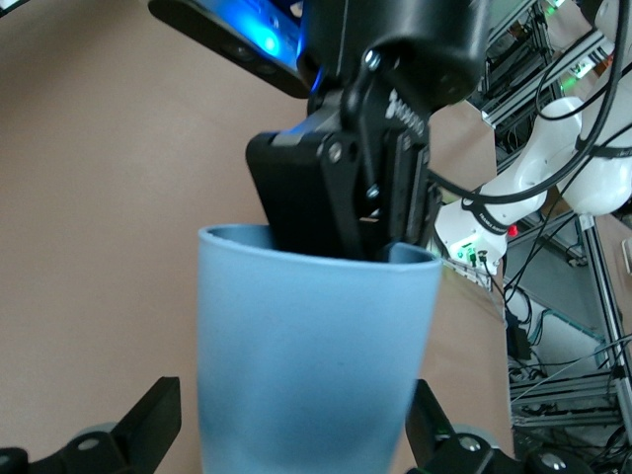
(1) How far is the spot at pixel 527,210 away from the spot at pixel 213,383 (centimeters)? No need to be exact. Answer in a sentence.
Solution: In the real scene, the spot at pixel 527,210 and the spot at pixel 213,383 are separated by 93 cm, point to point.
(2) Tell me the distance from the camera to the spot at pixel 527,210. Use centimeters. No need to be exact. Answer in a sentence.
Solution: The picture puts the spot at pixel 527,210 at a depth of 89 cm.
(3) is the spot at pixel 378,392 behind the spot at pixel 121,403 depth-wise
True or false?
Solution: false
